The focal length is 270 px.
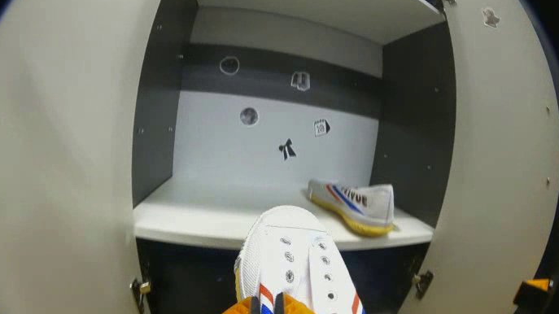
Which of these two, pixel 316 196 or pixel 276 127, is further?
pixel 276 127

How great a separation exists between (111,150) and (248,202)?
24.0 centimetres

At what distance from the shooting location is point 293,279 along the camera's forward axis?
0.143 metres

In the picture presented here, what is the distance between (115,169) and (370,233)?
304 millimetres

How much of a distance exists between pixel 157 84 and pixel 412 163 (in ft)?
1.512

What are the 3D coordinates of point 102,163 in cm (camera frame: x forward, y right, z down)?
(19.2, -15.8, 0.3)

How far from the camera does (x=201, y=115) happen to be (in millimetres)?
493

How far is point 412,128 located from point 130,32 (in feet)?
1.600

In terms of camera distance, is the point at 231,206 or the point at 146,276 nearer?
the point at 146,276

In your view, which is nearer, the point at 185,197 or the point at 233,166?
the point at 185,197

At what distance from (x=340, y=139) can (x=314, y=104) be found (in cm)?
10.5

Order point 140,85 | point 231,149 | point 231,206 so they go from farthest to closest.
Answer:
point 231,149 > point 231,206 > point 140,85

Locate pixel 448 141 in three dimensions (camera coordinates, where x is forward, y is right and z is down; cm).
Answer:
(36.4, 28.1, -3.5)

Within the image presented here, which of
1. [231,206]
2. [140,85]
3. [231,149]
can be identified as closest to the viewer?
[140,85]

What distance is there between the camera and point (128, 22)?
0.610 feet

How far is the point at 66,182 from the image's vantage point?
0.446 feet

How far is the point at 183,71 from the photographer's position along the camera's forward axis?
0.467 metres

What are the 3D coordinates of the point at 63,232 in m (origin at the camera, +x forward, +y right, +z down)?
(0.129, -0.153, 0.058)

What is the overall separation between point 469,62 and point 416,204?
30.3 cm

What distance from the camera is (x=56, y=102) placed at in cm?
11.6

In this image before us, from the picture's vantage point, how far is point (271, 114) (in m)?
0.526

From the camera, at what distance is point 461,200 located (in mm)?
319

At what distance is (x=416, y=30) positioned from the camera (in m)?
0.438
